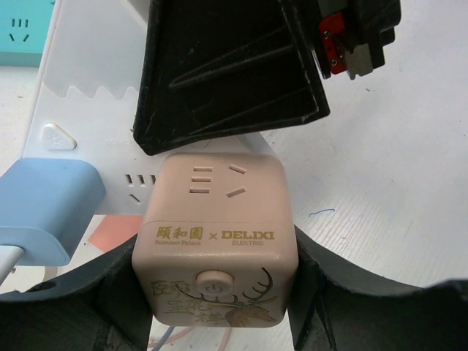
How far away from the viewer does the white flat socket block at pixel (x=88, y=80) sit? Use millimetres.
Looking through the camera, the white flat socket block at pixel (x=88, y=80) is about 115 millimetres away.
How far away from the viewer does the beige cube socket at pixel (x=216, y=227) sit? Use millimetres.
Looking through the camera, the beige cube socket at pixel (x=216, y=227) is about 97 millimetres away.
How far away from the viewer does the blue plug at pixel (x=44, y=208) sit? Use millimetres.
Looking through the camera, the blue plug at pixel (x=44, y=208) is about 112 millimetres away.
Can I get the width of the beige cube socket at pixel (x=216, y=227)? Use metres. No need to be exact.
Width-wise, the beige cube socket at pixel (x=216, y=227) comes in at 0.05 metres.
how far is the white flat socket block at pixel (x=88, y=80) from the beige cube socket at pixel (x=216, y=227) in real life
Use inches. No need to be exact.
The white flat socket block at pixel (x=88, y=80) lies at a distance from the beige cube socket at pixel (x=216, y=227) of about 3 inches.
